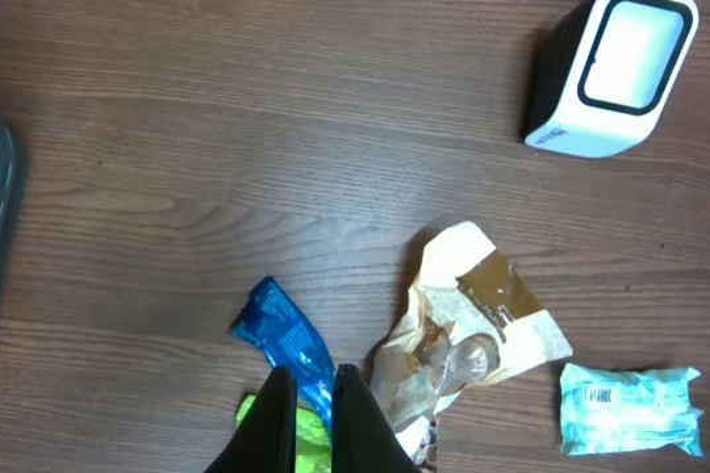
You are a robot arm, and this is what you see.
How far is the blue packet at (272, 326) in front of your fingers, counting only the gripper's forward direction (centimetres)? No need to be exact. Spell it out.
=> Twenty-two centimetres
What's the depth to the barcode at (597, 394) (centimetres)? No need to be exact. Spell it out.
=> Thirty-eight centimetres
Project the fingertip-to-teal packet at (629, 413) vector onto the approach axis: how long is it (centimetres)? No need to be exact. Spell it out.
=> Twenty centimetres
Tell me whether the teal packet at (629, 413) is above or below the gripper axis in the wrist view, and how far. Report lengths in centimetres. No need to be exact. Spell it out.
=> Down: twenty-four centimetres
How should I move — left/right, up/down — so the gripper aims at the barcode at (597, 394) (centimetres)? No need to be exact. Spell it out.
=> Right: twenty-six centimetres and down: twenty-two centimetres
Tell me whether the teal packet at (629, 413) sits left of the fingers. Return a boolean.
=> False
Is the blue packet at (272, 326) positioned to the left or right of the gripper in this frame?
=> Left
